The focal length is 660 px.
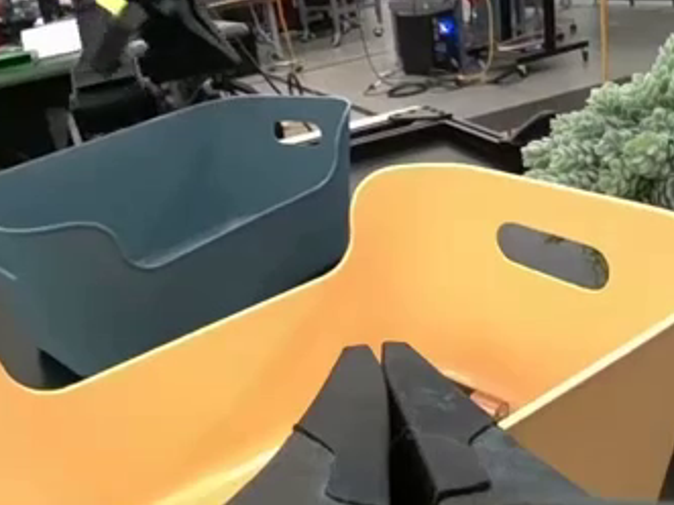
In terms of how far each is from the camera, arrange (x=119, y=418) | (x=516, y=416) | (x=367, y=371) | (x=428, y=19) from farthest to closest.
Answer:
1. (x=428, y=19)
2. (x=119, y=418)
3. (x=516, y=416)
4. (x=367, y=371)

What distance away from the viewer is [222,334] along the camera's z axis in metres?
0.309

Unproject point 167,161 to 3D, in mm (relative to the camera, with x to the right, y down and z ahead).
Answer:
(-139, -74, 538)

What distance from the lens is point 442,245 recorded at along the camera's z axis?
339mm

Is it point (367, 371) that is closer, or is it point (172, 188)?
point (367, 371)

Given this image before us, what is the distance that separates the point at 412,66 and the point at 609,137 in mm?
4567

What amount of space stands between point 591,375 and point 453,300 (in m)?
0.179

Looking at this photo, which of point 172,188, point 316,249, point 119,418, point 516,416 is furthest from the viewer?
point 172,188

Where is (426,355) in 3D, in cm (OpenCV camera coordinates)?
(4.8, 5.6, 36.1)

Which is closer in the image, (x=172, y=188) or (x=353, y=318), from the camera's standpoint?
(x=353, y=318)

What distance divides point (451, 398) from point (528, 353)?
0.248m

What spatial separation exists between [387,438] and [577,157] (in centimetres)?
31.2

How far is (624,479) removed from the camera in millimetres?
213

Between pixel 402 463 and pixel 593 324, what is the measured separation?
230mm

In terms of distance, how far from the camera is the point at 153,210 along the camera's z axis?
533 millimetres

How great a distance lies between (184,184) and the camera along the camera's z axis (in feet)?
1.806

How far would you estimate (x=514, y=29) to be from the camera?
4623 mm

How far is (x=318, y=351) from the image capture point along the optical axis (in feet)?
1.110

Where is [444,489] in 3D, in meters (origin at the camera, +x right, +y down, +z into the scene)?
(0.010, 0.023, 0.063)

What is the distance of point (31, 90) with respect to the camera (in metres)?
1.008

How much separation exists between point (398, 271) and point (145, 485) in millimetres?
163

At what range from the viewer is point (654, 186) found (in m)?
0.334

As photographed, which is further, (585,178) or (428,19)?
(428,19)
